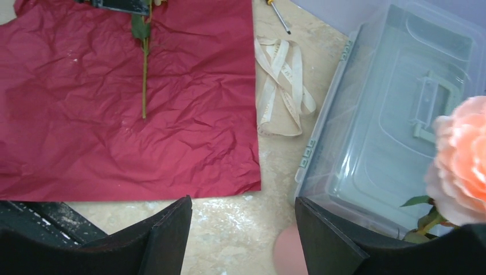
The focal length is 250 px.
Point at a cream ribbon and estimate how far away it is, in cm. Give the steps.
Pixel: (275, 66)
Edges: (284, 40), (287, 136)
Span in the image = √((287 - 284)² + (136 - 40)²) = 96 px
True span ≈ 23.2 cm
Depth = focal length × true span / span in the image = 250 × 23.2 / 96 = 60.4 cm
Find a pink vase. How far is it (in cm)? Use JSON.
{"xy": [289, 260], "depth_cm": 40.5}
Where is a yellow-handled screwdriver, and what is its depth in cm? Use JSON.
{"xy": [281, 18], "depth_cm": 64.3}
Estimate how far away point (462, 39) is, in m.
0.421
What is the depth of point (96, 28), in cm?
57.2
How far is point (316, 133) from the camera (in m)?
0.449
